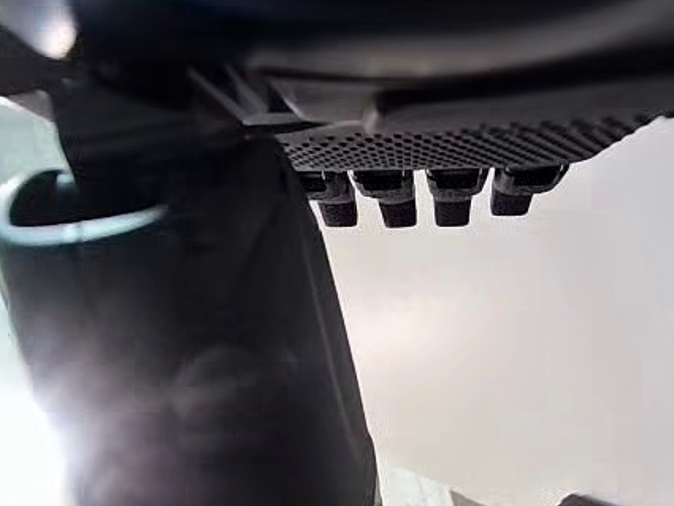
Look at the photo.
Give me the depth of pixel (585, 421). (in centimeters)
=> 50.9cm.
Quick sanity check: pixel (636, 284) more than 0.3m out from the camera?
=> Yes.
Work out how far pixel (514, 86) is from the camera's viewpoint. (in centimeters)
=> 5.0cm.
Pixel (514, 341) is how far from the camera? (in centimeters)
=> 57.0cm.
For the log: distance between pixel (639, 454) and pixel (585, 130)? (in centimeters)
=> 53.7cm.
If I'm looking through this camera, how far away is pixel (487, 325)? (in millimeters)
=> 603mm.
